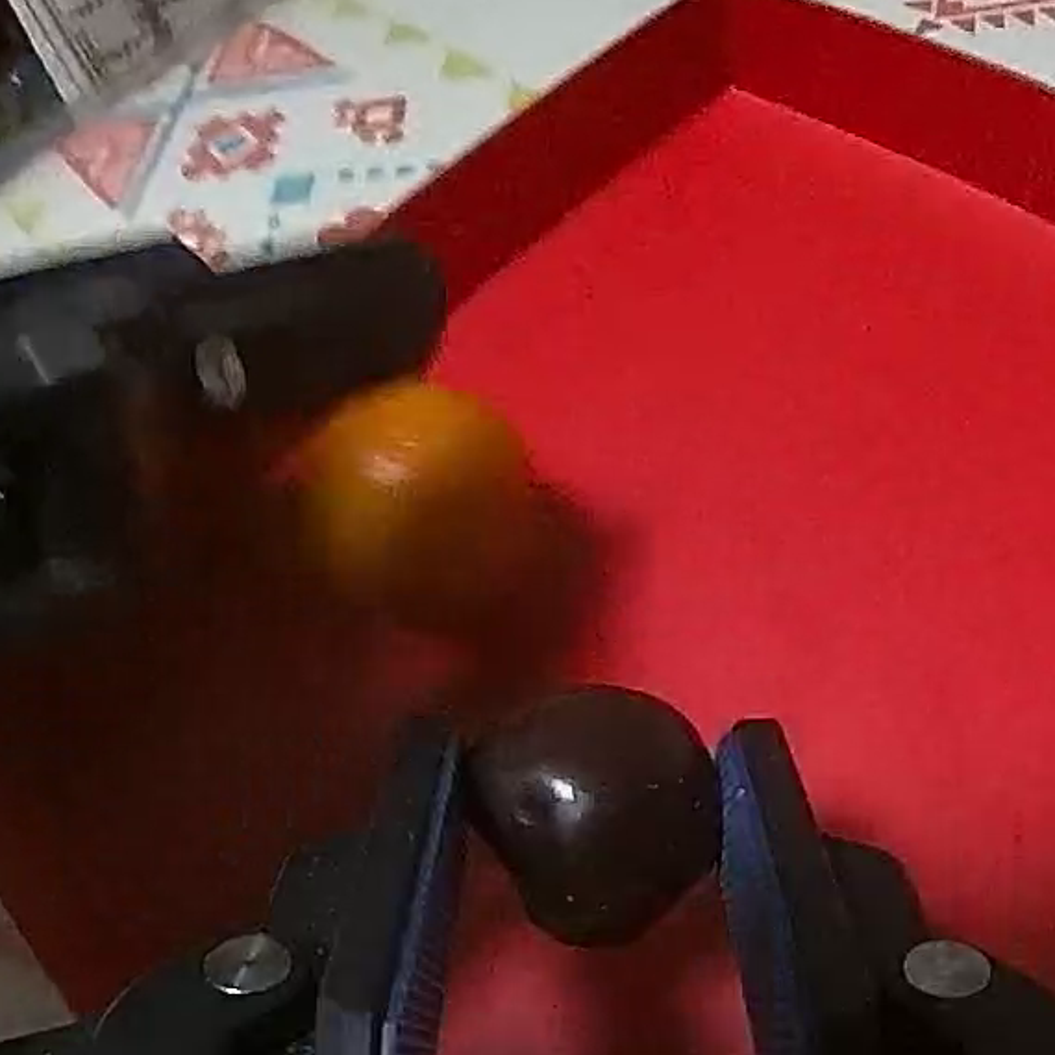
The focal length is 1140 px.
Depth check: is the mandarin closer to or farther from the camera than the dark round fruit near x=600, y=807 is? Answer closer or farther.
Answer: Farther
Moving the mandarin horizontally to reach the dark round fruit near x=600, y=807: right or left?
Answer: Right
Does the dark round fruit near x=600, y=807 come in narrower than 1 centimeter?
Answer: No
